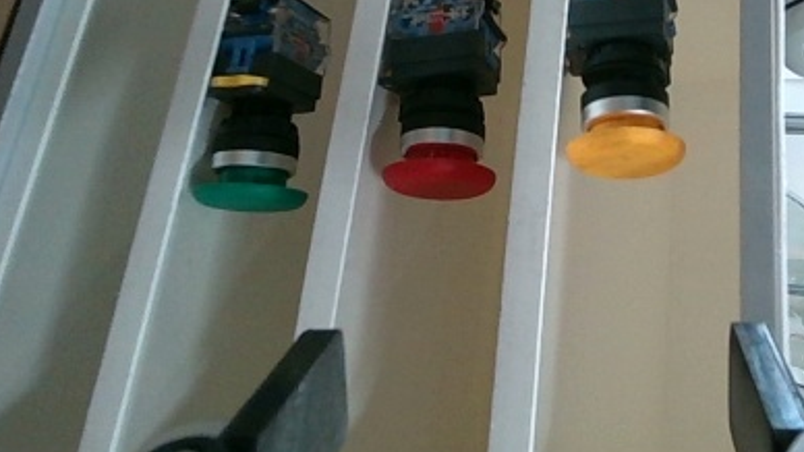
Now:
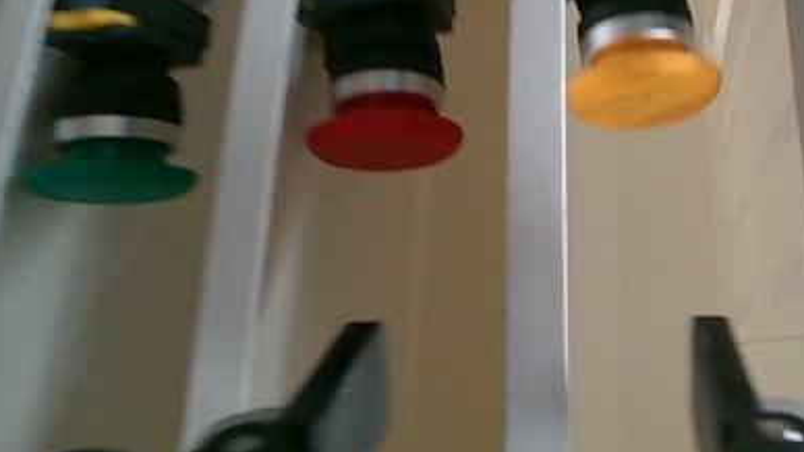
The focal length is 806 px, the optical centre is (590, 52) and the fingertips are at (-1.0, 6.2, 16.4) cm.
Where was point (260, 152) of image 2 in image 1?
[347, 184]
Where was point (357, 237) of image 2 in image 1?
[419, 247]
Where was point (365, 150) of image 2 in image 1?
[423, 185]
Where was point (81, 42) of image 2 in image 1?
[233, 95]
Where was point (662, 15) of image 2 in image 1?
[640, 98]
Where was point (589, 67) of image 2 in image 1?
[585, 132]
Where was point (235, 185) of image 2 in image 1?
[328, 208]
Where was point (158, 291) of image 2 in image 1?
[277, 277]
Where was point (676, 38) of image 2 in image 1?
[652, 114]
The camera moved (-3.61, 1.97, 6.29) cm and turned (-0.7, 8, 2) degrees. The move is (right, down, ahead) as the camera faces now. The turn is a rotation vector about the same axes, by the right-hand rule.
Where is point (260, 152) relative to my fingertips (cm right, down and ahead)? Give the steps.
Match in image 1: (347, 184)
Lens distortion: small
With the camera's turn undone = (347, 184) rotated by (0.7, -8, -2) degrees = (224, 192)
Shift in y = 192 - 152 = 40 px
Pixels from centre = 192 - 52 = 140 px
Depth = (focal length * move down - pixels from centre * move ahead) / shift = (806 * 1.97 - 140 * 6.29) / 40 = (1587.82 - 880.6) / 40 = 707.22 / 40 = 17.7 cm
Right of the camera = (x - centre x) * depth / focal length = (260 - 590) * 17.7 / 806 = -7.2 cm
Down from the camera = (y - centre y) * depth / focal length = (152 - 52) * 17.7 / 806 = 2.2 cm
Offset = (right, down, depth) - fingertips = (-7.2, 2.2, 17.7) - (-1.0, 6.2, 16.4) = (-6.2, -4.0, 1.3) cm
Between the fingers? no
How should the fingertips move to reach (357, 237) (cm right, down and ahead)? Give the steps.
Match in image 1: (419, 247)
Lens distortion: small
With the camera's turn undone = (419, 247) rotated by (0.7, -8, -2) degrees = (305, 252)
Shift in x = 305 - 357 = -52 px
Pixels from centre = 305 - 590 = -285 px
Depth = (focal length * move right - pixels from centre * move ahead) / shift = (806 * (-3.61) - (-285) * 6.29) / (-52) = (-2909.66 - (-1792.65)) / (-52) = -1117.01 / (-52) = 21.5 cm
Right of the camera = (x - centre x) * depth / focal length = (357 - 590) * 21.5 / 806 = -6.2 cm
Down from the camera = (y - centre y) * depth / focal length = (237 - 52) * 21.5 / 806 = 4.9 cm
Offset = (right, down, depth) - fingertips = (-6.2, 4.9, 21.5) - (-1.0, 6.2, 16.4) = (-5.2, -1.3, 5.1) cm
Between the fingers? no
